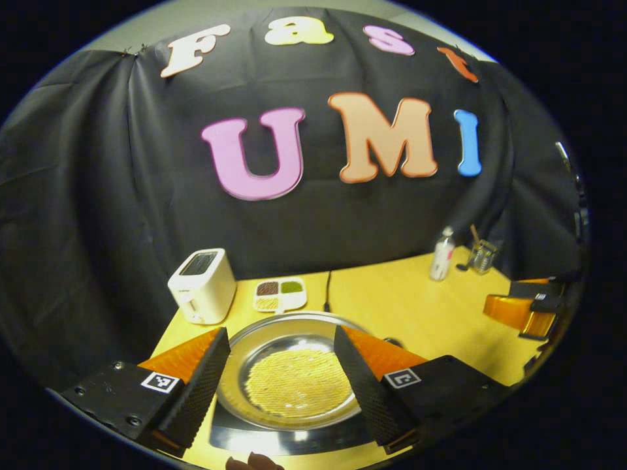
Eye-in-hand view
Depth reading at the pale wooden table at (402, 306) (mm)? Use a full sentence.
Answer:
The distance from the camera to the pale wooden table at (402, 306) comes out to 511 millimeters.
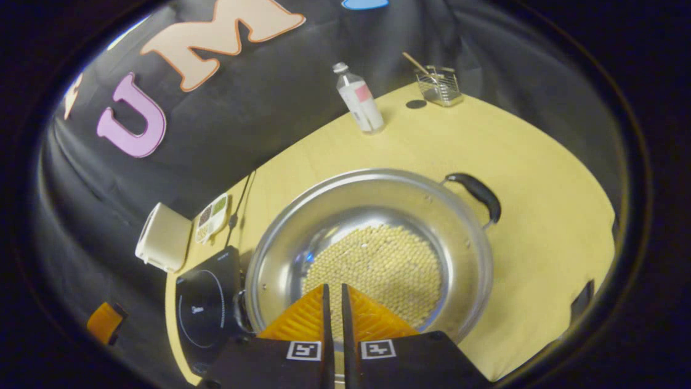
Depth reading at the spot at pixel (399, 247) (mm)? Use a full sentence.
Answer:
The distance from the camera to the spot at pixel (399, 247) comes out to 225 millimeters.
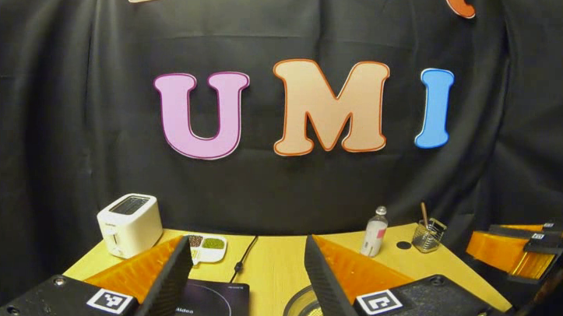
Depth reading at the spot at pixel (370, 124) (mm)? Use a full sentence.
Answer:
The distance from the camera to the spot at pixel (370, 124) comes out to 676 millimeters.
